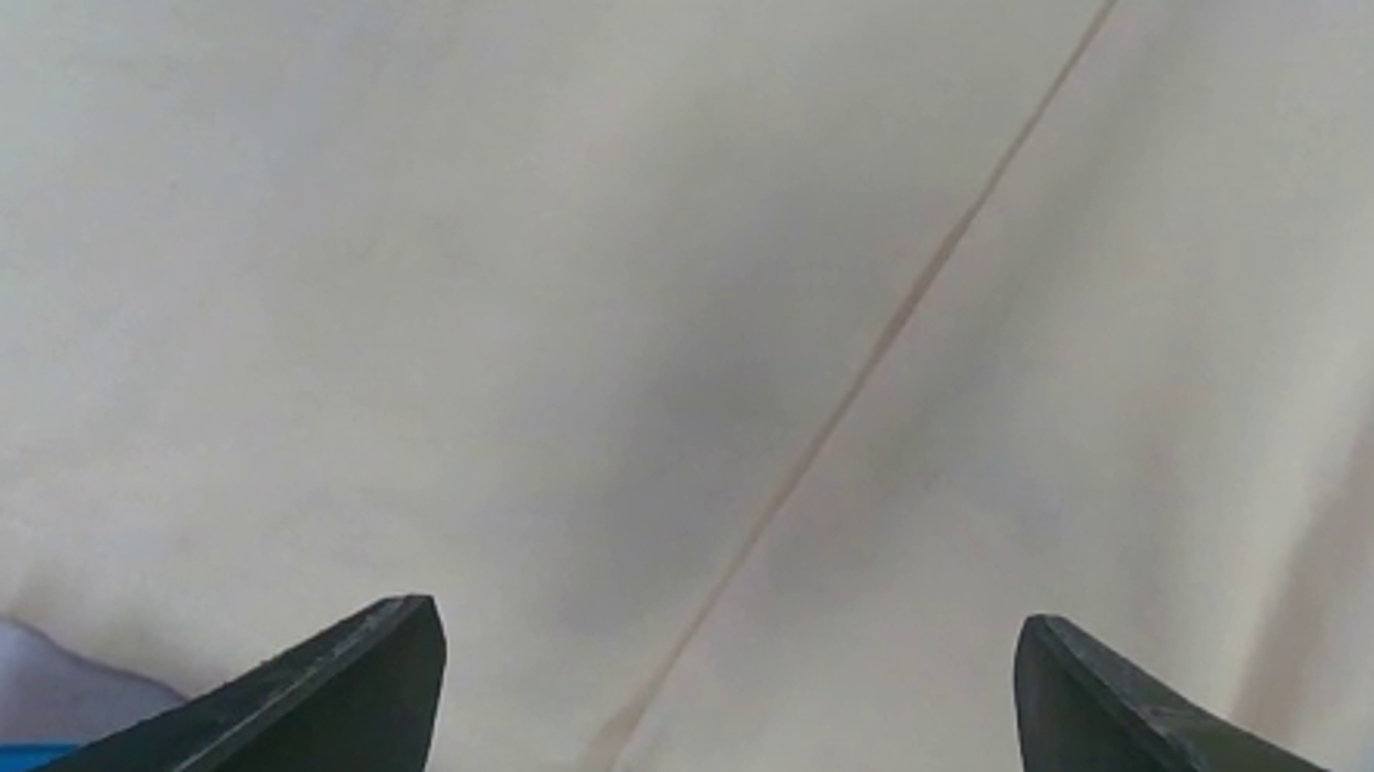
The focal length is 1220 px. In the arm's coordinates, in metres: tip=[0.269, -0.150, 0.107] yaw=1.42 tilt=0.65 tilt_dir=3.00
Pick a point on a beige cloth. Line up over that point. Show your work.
Beige cloth: pixel (358, 172)
Spot straight below the gripper: (747, 473)
Offset right in the image ≈ -0.073 m
Offset up in the image ≈ 0.058 m
Image right, in the arm's axes = (cos(yaw), sin(yaw)) = (cos(1.42), sin(1.42)) = (0.150, 0.989)
Image up, in the arm's axes = (-sin(yaw), cos(yaw)) = (-0.989, 0.150)
Move = offset right × image right + offset up × image up = -0.073 × (0.150, 0.989) + 0.058 × (-0.989, 0.150) = (-0.068, -0.063) m
New position = tip + move = (0.269, -0.150) + (-0.068, -0.063) = (0.201, -0.213) m
Length of the move = √((-0.068)² + (-0.063)²) = 0.093 m
Lined up before moving (within 0.02 m)? 0.093 ≥ 0.02, so no
